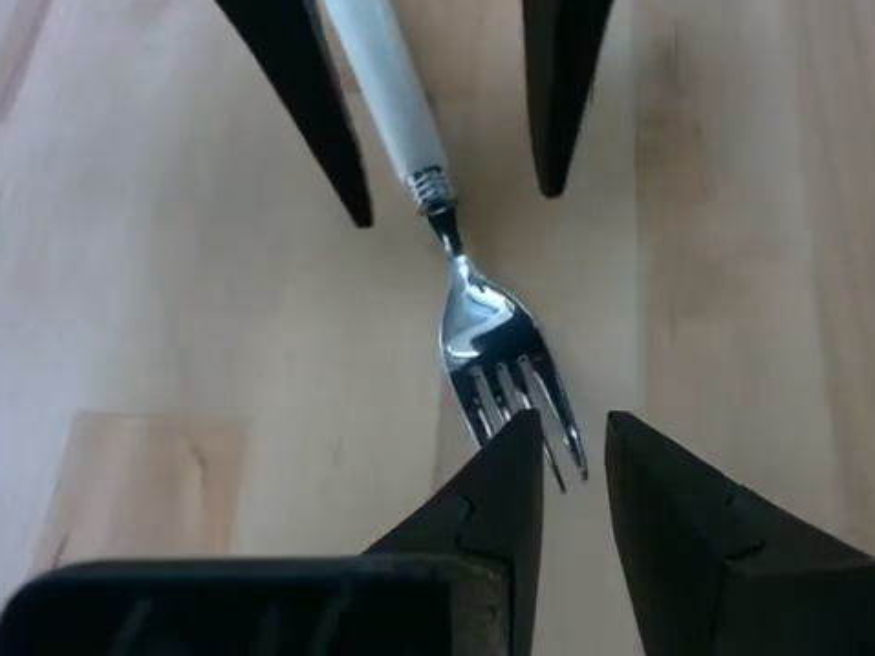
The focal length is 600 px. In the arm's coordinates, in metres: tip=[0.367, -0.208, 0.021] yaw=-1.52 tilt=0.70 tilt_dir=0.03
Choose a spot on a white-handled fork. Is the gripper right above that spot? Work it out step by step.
White-handled fork: at (462, 308)
Where the gripper would land: (565, 455)
Gap right in the picture ≈ -0.024 m
Gap up in the picture ≈ 0.035 m
Picture right, in the arm's axes = (cos(yaw), sin(yaw)) = (cos(-1.52), sin(-1.52)) = (0.051, -0.999)
Picture up, in the arm's axes = (-sin(yaw), cos(yaw)) = (0.999, 0.051)
Move = gap right × picture right + gap up × picture up = -0.024 × (0.051, -0.999) + 0.035 × (0.999, 0.051) = (0.034, 0.026) m
Goal = tip + move = (0.367, -0.208) + (0.034, 0.026) = (0.401, -0.182) m
Distance to move = √(0.034² + 0.026²) = 0.043 m
Lined up (within 0.02 m)? 0.043 ≥ 0.02, so no
